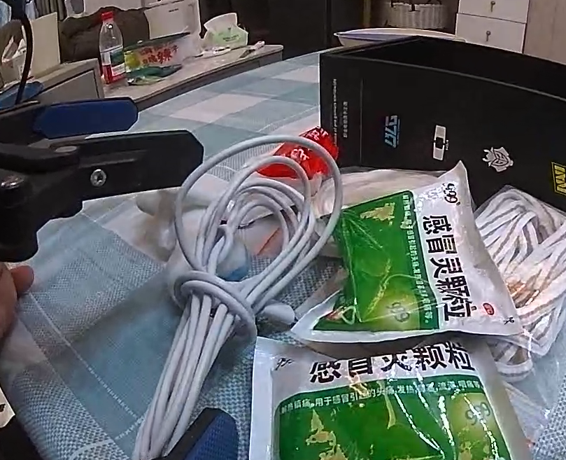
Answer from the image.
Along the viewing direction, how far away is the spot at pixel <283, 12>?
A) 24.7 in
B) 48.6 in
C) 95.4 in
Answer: C
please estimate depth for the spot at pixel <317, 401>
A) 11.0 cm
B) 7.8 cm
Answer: A
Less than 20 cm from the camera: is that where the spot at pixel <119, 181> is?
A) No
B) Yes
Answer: B
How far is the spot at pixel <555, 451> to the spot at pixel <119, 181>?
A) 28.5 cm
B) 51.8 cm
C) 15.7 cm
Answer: C
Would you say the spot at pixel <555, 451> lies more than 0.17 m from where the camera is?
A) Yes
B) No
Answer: B
